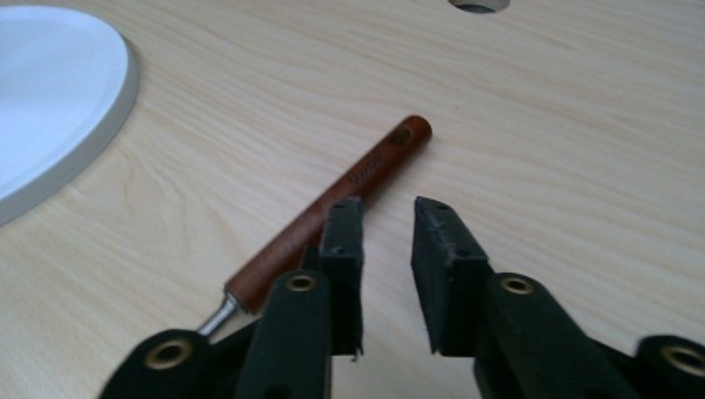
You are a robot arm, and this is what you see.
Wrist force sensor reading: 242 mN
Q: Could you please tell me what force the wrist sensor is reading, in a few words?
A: 242 mN
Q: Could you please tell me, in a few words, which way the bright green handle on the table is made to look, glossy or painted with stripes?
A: The handle is reddish-brown, not green.
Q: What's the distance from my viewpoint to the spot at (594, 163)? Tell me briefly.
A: 18.9 centimeters.
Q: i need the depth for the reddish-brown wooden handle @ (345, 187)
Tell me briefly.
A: 16.6 centimeters from the camera.
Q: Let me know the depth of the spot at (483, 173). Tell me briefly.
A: 18.6 centimeters.
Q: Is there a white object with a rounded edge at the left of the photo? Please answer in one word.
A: Yes
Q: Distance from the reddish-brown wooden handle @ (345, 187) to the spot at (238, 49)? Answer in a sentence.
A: I'd say 15.3 centimeters.
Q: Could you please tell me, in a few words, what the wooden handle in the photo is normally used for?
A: Gripping a tool
